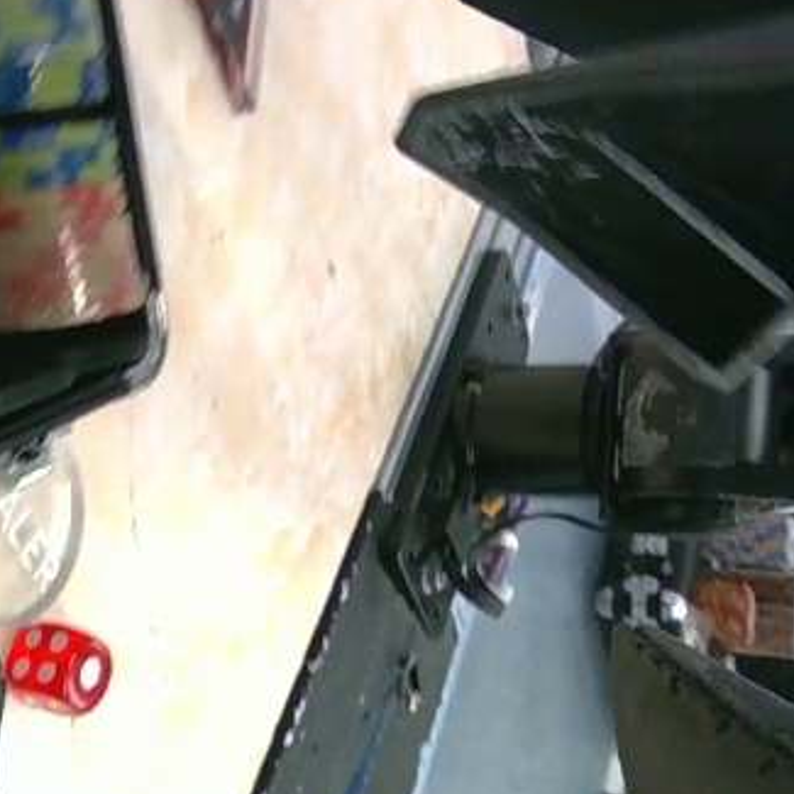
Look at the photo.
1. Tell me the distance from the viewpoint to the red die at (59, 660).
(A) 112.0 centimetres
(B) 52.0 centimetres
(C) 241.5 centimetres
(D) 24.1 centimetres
(D)
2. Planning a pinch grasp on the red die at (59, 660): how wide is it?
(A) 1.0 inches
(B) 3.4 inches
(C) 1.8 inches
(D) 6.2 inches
(A)
